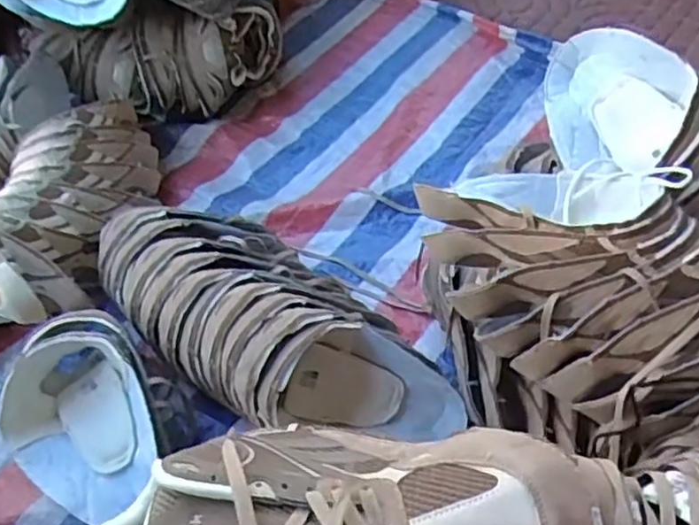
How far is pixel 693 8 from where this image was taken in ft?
4.942

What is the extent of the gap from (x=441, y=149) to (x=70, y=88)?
752 mm

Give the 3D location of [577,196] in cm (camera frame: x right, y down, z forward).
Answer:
(26.6, -7.7, 76.9)

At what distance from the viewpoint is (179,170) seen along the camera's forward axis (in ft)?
4.065

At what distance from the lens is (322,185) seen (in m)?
1.135

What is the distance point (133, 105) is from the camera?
1.272 m

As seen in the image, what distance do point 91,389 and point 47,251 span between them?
21.8 centimetres

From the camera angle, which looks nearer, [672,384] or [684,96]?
[672,384]

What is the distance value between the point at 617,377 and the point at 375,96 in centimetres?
86.1

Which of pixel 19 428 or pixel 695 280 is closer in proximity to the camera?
pixel 695 280

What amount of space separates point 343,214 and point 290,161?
0.681 ft

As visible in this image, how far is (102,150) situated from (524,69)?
2.758ft

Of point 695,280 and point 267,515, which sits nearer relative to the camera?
point 267,515

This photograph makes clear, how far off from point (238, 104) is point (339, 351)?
693mm

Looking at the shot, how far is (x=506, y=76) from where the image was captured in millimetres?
1345

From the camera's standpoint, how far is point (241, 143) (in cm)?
126.4

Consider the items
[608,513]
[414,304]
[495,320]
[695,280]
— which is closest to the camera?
[608,513]

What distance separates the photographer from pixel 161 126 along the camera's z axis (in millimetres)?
1301

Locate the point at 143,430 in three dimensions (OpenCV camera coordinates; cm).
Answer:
(-25.2, 20.6, 80.7)

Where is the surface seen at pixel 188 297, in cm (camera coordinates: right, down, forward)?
(-20.3, 4.3, 82.9)

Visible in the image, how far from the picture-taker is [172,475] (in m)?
0.344

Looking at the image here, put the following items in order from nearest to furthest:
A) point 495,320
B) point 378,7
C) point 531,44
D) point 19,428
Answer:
1. point 495,320
2. point 19,428
3. point 531,44
4. point 378,7

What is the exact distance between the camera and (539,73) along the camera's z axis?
4.385 ft
